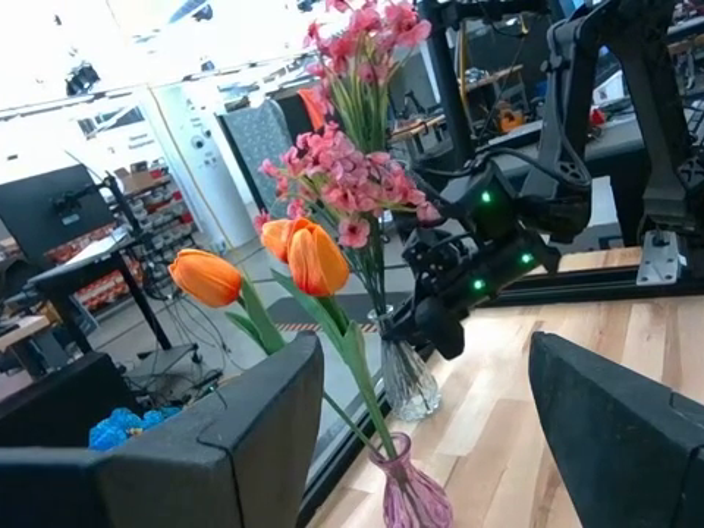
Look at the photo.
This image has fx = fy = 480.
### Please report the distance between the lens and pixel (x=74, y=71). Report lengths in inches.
about 200.4 in

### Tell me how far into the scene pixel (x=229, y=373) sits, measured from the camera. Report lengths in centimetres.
about 302.5 cm

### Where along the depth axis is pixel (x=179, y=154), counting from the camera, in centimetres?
about 546.7 cm

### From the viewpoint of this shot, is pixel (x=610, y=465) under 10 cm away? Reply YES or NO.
YES

